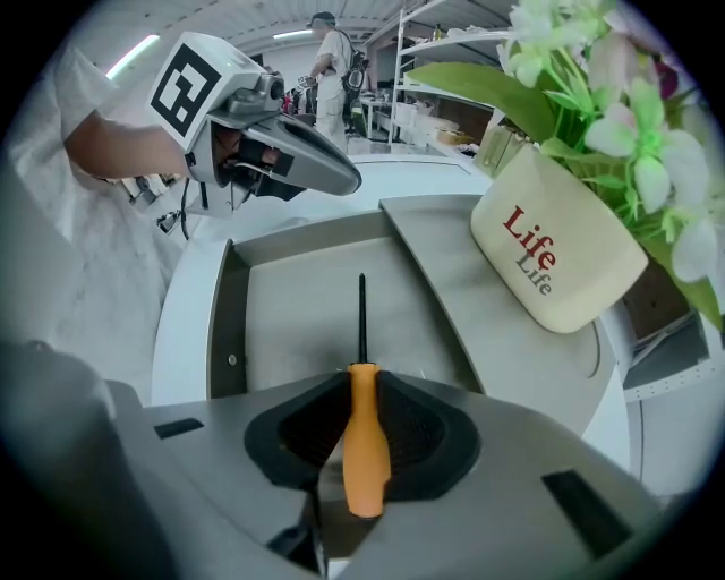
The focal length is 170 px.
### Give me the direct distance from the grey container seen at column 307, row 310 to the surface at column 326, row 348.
35 millimeters

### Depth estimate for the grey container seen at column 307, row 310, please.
134 millimeters

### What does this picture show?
A gripper holds a screwdriver over a grey tray on a white table, with a pot of flowers to the right and a person standing in the background.

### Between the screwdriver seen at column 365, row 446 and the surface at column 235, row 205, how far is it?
232 millimeters

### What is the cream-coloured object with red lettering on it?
It is a flower pot.

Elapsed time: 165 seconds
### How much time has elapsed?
165 seconds have elapsed.

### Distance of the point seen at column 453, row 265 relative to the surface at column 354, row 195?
196 millimeters

